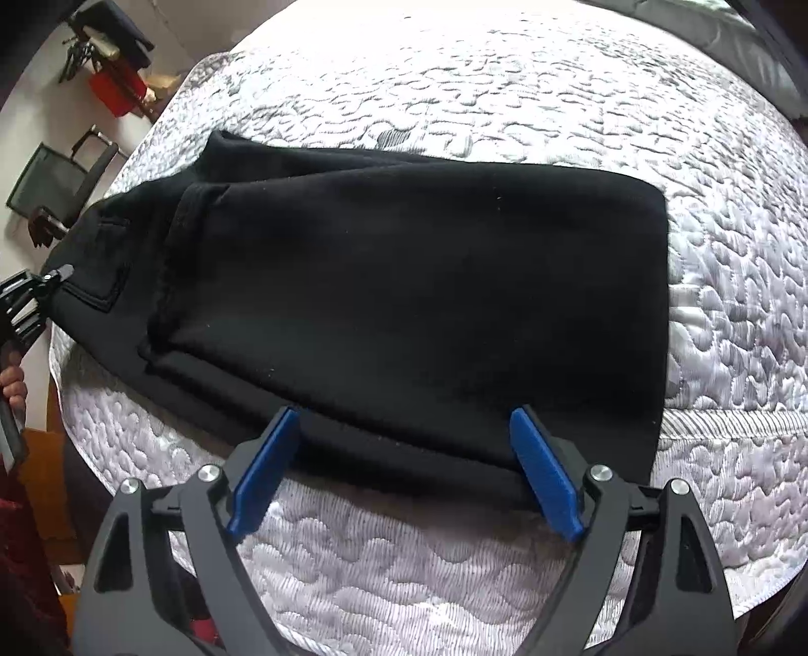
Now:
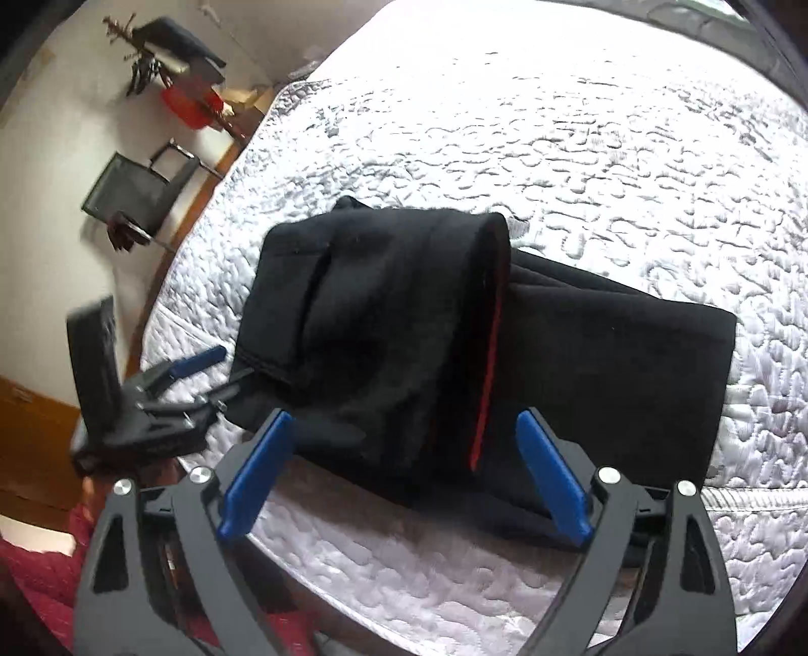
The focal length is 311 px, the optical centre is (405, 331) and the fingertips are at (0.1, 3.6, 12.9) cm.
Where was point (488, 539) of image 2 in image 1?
[385, 499]
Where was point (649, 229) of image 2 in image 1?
[549, 131]
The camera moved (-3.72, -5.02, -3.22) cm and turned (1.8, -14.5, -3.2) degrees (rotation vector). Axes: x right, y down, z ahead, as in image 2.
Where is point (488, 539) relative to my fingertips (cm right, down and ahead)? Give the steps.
In image 1: (385, 499)
Lens distortion: too large to triangulate
Depth ~ 15.8 cm
Right of the camera ~ 5.2 cm
Down from the camera ~ 13.0 cm
Offset = (right, down, depth) - fingertips = (5.2, 13.0, 15.8) - (0.1, 3.6, 12.9) = (5.1, 9.4, 2.9) cm
Would the fingertips close on that exact spot? no
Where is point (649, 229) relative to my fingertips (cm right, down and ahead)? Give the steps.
In image 1: (549, 131)
Lens distortion: too large to triangulate
Depth ~ 16.9 cm
Right of the camera ~ 18.3 cm
Down from the camera ~ -7.7 cm
Offset = (right, down, depth) - fingertips = (18.3, -7.7, 16.9) - (0.1, 3.6, 12.9) = (18.2, -11.3, 4.0) cm
Would the fingertips close on that exact spot? no
